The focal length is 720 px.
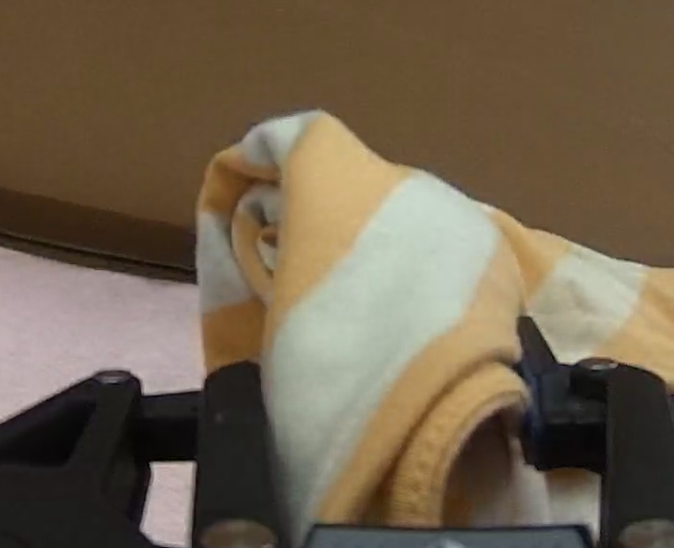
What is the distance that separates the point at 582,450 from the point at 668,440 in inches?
0.85

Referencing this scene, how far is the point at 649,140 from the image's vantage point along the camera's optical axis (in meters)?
0.435

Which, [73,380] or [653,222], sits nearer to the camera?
[73,380]

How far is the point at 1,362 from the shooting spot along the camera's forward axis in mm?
278

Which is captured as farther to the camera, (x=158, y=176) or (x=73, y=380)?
(x=158, y=176)

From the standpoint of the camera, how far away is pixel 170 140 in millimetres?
355

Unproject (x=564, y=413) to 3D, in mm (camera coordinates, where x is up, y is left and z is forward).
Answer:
(-21, -32, 99)

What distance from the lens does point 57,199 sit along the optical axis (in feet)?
1.179

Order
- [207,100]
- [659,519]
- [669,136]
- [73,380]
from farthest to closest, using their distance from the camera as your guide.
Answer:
[669,136] > [207,100] > [73,380] > [659,519]

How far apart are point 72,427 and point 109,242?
12.12 inches

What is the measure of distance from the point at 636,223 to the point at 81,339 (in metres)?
0.374

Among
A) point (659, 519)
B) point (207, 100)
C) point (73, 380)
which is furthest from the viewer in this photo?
point (207, 100)

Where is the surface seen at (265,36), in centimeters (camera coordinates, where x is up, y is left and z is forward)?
(11.3, 3.7, 33.4)

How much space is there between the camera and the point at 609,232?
476mm

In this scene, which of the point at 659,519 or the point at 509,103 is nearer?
the point at 659,519

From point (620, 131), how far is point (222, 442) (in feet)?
1.335

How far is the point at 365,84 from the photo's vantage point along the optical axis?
1.194 feet

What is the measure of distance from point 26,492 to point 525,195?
0.402m

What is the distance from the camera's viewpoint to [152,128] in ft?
1.142

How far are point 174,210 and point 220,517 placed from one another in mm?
325

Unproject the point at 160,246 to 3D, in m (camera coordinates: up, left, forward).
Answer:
(0.013, 0.099, 0.392)

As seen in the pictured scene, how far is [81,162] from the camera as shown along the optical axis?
350mm

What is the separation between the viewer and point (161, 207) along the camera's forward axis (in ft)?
1.242
